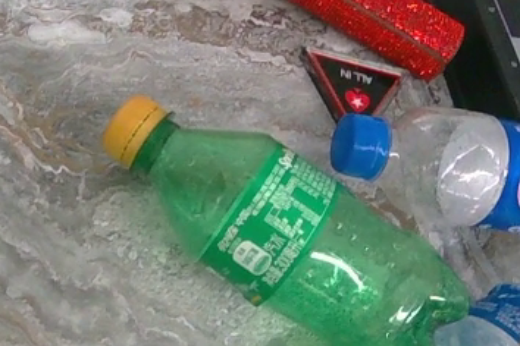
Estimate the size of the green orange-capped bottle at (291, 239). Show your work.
Real size ≈ 15.1 cm
Endpoints: (111, 119), (432, 333)
Size in the image = √((432 − 111)² + (333 − 119)²) = 386 px
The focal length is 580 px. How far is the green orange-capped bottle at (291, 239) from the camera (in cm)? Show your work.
Distance from the camera = focal length × real size ÷ size in the image = 580 × 15.1 ÷ 386 = 22.7 cm
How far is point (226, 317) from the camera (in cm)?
25.3
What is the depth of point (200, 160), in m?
0.229
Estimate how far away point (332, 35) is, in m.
0.352
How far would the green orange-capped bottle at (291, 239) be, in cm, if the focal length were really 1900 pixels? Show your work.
Distance from the camera = focal length × real size ÷ size in the image = 1900 × 15.1 ÷ 386 = 74.3 cm
